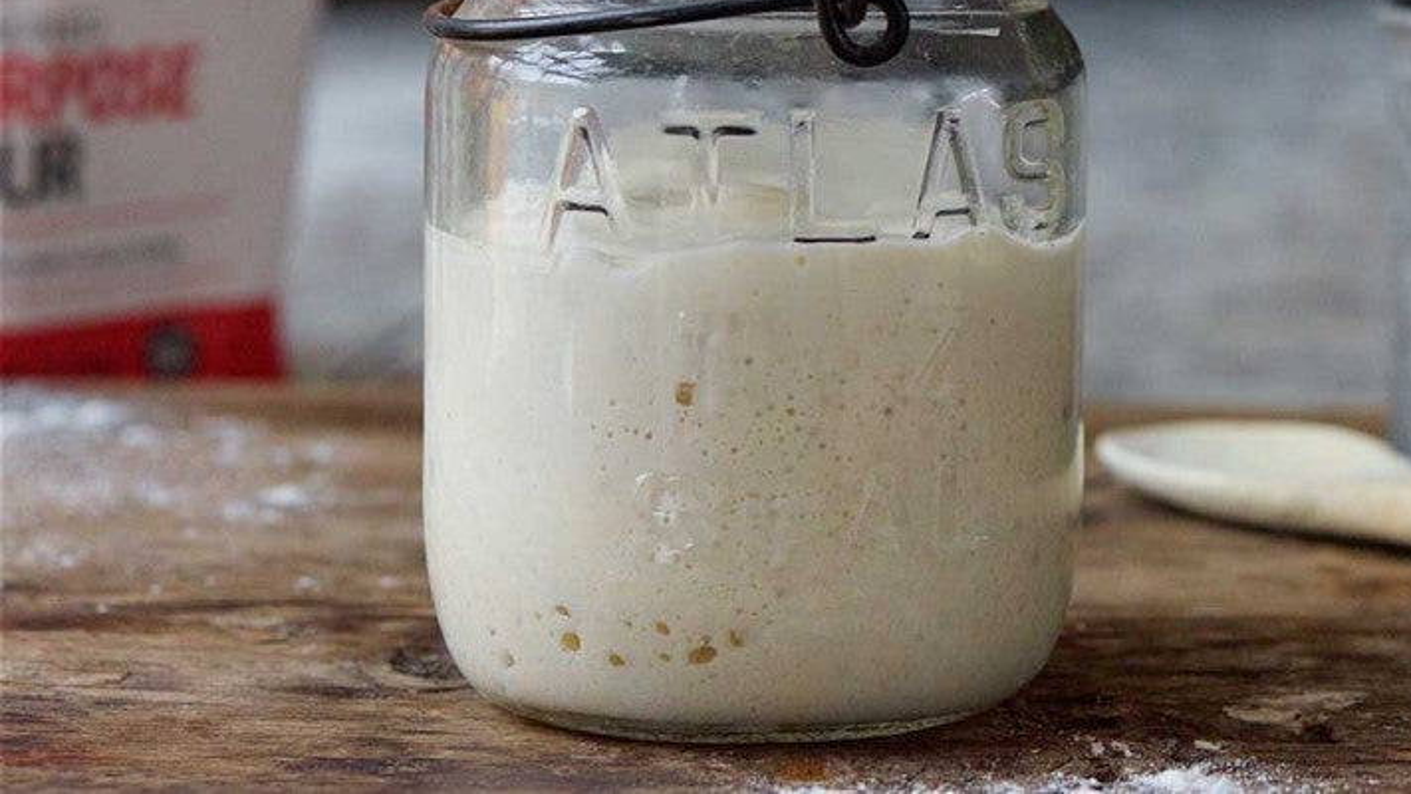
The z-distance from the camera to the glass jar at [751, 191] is 52.7 cm.
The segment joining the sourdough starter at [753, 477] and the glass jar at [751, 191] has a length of 4.0 cm.
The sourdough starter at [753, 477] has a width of 9.2 cm.
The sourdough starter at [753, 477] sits 52.6 cm from the camera.
